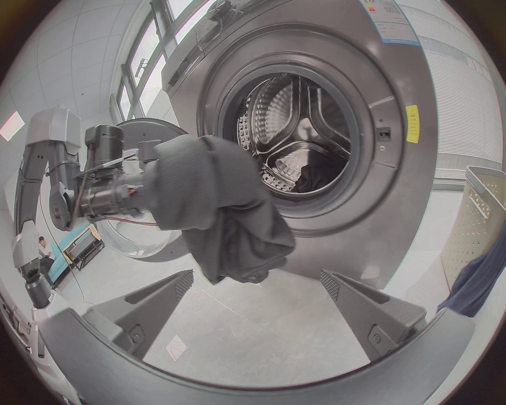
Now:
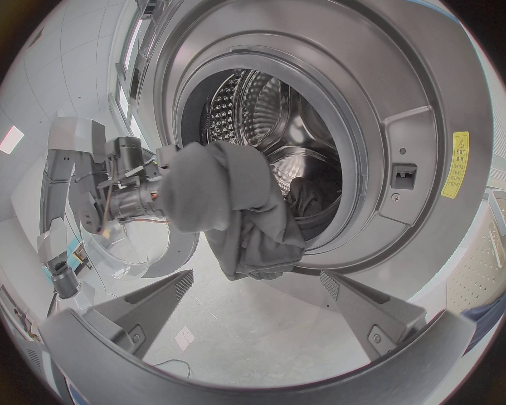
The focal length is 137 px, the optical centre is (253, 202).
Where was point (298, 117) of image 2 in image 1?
[306, 119]
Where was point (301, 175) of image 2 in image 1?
[308, 164]
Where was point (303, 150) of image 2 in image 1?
[309, 145]
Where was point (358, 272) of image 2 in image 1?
[366, 218]
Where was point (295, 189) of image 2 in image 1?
[305, 173]
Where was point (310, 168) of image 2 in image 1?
[315, 160]
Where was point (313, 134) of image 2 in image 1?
[319, 131]
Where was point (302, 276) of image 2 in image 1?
[319, 239]
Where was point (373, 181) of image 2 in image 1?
[366, 138]
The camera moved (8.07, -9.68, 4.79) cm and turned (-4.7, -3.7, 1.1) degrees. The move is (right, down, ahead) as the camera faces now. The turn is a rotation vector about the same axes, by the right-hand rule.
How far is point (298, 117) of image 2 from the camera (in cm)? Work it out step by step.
In image 1: (306, 119)
Lens distortion: too large to triangulate
Depth ≈ 33.2 cm
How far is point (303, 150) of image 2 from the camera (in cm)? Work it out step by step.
In image 1: (309, 145)
Lens distortion: too large to triangulate
Depth ≈ 39.2 cm
